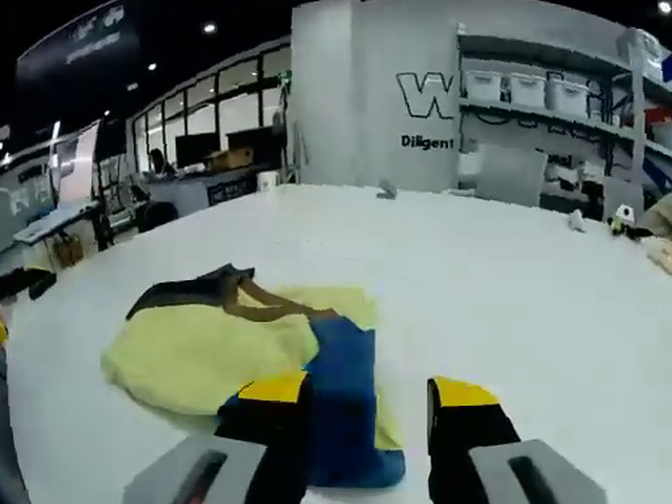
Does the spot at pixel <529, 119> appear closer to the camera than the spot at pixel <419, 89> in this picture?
Yep
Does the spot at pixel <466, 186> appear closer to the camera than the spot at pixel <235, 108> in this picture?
Yep
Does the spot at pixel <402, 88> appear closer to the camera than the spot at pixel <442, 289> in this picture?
Nope
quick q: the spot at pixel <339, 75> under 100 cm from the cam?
Nope
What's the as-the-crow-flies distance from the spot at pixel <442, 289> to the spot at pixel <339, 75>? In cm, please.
Close to 257 cm.
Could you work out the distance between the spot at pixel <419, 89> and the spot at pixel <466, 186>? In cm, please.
That's roughly 116 cm.
